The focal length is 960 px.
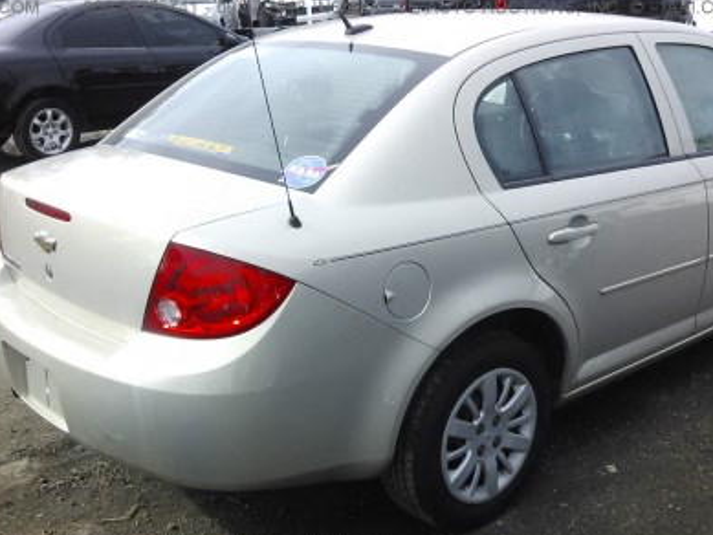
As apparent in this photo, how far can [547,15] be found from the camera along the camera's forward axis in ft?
13.0

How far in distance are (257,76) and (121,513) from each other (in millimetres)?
1697

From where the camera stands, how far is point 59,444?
4.01 m

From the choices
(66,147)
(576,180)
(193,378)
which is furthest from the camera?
(66,147)

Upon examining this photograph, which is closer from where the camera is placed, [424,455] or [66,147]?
[424,455]

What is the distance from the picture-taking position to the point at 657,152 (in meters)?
3.73

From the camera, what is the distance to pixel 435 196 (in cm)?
302

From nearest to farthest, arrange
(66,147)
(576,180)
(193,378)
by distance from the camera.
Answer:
(193,378) → (576,180) → (66,147)

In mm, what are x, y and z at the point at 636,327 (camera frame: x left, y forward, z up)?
(-1094, 3685, -231)

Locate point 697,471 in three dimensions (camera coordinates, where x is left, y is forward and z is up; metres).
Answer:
(-1.31, 3.59, -0.79)

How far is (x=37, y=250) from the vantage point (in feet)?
10.7

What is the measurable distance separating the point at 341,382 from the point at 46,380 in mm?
999

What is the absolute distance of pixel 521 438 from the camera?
3.35m

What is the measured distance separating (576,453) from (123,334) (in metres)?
1.88

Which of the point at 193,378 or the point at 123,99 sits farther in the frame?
the point at 123,99

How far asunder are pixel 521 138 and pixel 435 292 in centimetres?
75

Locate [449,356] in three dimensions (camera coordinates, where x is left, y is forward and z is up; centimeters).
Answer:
(-30, 303, -28)

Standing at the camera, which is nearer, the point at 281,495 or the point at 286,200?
the point at 286,200

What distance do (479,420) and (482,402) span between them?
0.21 feet

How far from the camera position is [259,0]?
890 inches

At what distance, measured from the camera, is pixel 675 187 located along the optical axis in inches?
145

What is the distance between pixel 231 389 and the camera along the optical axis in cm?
266

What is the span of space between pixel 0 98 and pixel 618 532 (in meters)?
7.90
